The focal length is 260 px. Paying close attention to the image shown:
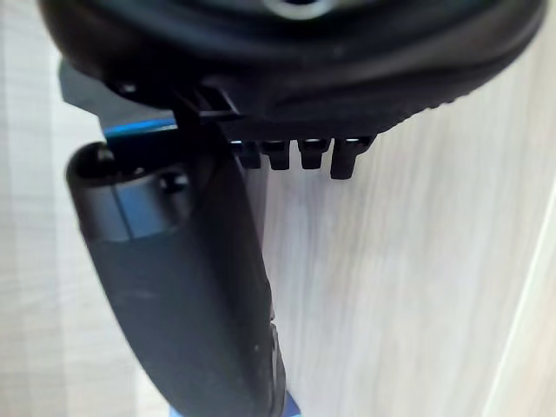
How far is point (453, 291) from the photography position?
135 mm

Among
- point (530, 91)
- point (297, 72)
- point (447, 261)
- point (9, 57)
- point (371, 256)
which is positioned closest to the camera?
point (297, 72)

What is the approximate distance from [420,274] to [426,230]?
26mm

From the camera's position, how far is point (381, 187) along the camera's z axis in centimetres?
17.6

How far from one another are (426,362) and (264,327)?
0.123 meters

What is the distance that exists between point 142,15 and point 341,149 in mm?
92

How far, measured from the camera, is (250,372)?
2.70 inches

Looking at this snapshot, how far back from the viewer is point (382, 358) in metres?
0.173

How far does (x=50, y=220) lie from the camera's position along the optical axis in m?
0.288

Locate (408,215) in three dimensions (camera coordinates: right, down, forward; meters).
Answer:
(0.075, 0.002, 0.158)

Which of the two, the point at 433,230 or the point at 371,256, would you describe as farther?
the point at 371,256

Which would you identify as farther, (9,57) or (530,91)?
(9,57)

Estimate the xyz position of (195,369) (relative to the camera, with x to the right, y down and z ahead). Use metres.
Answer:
(-0.021, 0.039, 0.064)

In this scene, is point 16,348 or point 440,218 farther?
point 16,348

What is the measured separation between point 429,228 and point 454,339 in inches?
2.25

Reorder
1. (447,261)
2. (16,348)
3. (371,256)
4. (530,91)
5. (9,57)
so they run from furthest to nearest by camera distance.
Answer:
(16,348)
(9,57)
(371,256)
(447,261)
(530,91)

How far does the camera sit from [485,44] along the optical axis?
0.041 metres

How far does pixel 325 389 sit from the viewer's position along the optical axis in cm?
22.4

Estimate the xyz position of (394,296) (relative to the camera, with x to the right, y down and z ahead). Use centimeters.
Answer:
(7.0, 5.3, 16.6)

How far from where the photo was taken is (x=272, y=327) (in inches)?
3.51

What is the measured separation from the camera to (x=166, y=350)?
0.062 meters

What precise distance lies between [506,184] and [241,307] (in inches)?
5.00
